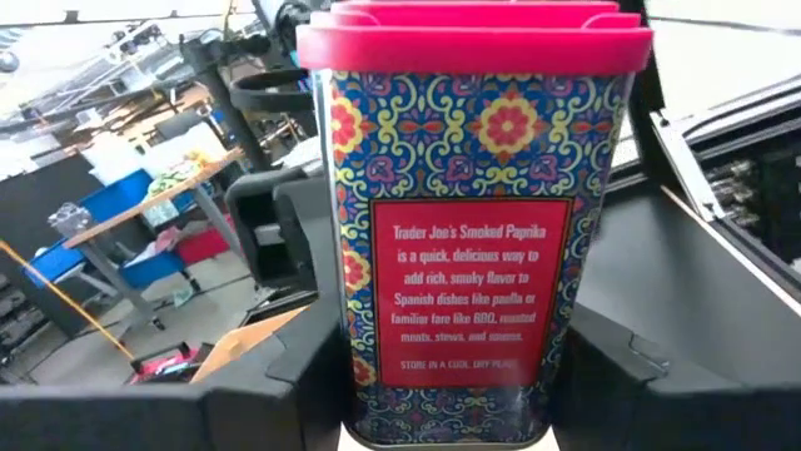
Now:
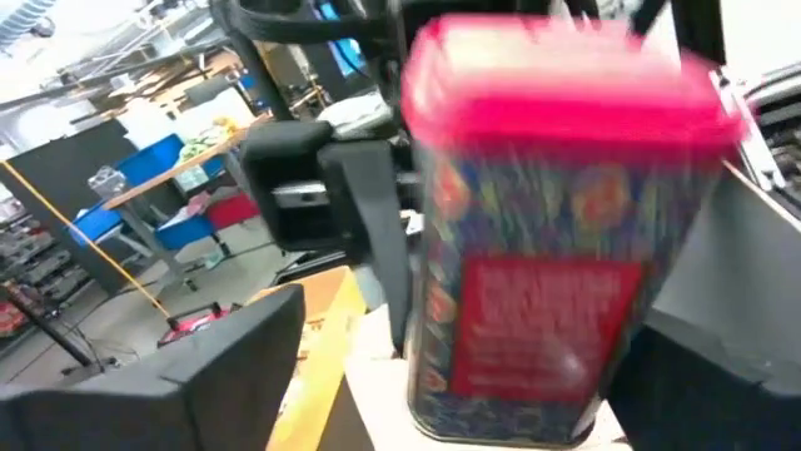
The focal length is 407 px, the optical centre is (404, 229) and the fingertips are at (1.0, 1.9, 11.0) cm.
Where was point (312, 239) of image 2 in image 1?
[286, 276]
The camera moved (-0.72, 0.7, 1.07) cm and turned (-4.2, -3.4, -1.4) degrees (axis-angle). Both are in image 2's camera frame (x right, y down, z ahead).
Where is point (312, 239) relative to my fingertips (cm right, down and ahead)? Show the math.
Match in image 1: (286, 276)
Lens distortion: small
Without the rotation = (286, 276) rotated by (4.2, 3.4, 1.4) degrees = (312, 243)
Shift in y = 243 − 239 = 4 px, too small to triangulate
Depth by eye ≈ 19.3 cm
Right of the camera = (x − centre x) × depth / focal length = (312 − 404) × 19.3 / 407 = -4.4 cm
Down from the camera = (y − centre y) × depth / focal length = (239 − 229) × 19.3 / 407 = 0.5 cm
From the fingertips = (right, down, depth) − fingertips = (-4.4, 0.5, 19.3) − (1.0, 1.9, 11.0) = (-5.4, -1.4, 8.3) cm
Between the fingers? no
